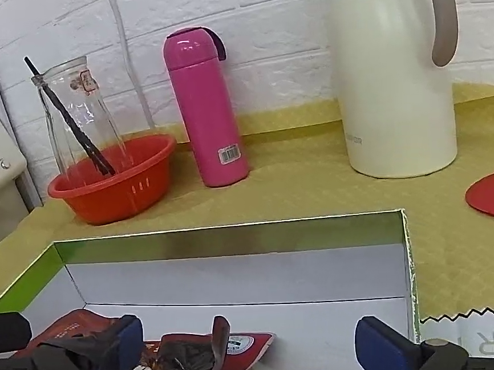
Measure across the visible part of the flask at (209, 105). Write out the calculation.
Physical size ~ 6.4 cm
Edges: (181, 114), (230, 99)
Size in the image = sqrt((230 - 181)**2 + (114 - 99)**2) = 51 px
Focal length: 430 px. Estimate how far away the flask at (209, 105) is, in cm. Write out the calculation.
Distance from the camera = focal length * physical size / size in the image = 430 * 6.4 / 51 = 54.0 cm
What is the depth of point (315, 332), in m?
0.273
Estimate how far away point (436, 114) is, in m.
0.408
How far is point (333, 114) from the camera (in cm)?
54.5
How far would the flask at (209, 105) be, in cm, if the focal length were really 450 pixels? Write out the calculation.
Distance from the camera = focal length * physical size / size in the image = 450 * 6.4 / 51 = 56.5 cm
